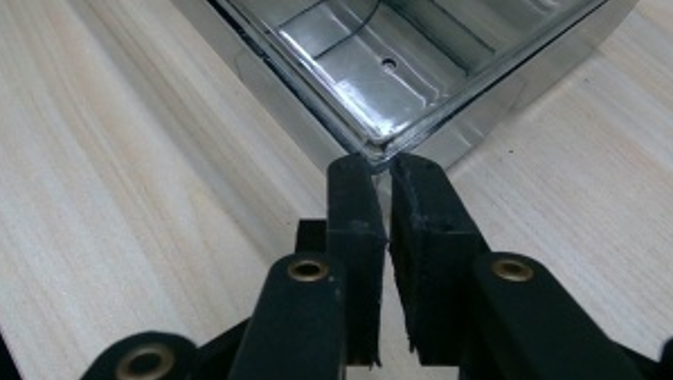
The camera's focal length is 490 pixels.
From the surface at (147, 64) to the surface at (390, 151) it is 12.1 cm.
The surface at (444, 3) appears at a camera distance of 18.4 cm.
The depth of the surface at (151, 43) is 17.9 cm.
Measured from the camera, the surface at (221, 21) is 12.6 cm away.
